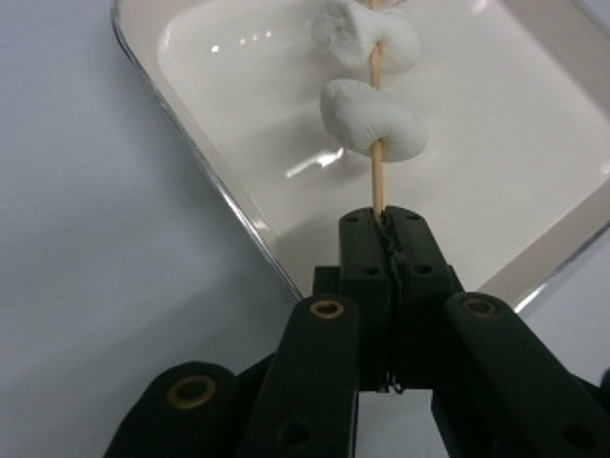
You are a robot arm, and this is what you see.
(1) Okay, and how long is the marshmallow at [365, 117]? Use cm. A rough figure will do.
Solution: About 3 centimeters.
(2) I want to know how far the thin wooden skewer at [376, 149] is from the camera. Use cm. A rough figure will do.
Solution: About 10 centimeters.
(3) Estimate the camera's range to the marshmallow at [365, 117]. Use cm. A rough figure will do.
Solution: About 9 centimeters.
